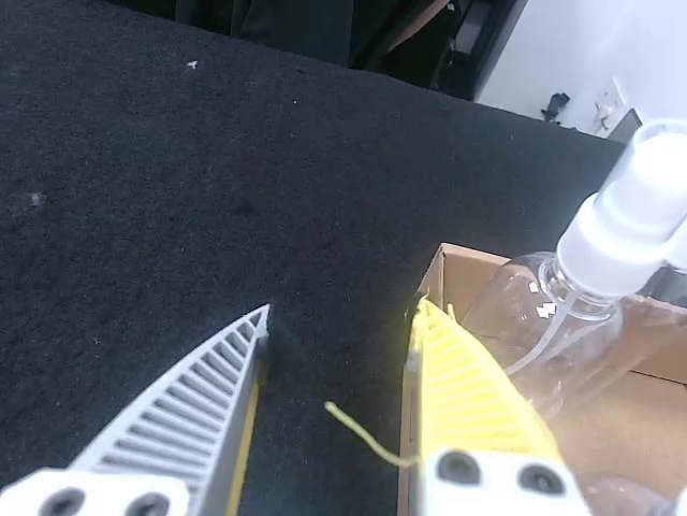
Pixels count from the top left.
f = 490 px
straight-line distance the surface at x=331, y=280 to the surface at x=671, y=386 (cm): 18.4
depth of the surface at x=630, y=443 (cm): 22.4
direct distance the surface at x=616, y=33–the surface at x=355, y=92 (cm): 117.9
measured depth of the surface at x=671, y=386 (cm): 25.1
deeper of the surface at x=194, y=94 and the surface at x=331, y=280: surface at x=194, y=94
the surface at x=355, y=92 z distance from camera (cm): 37.1
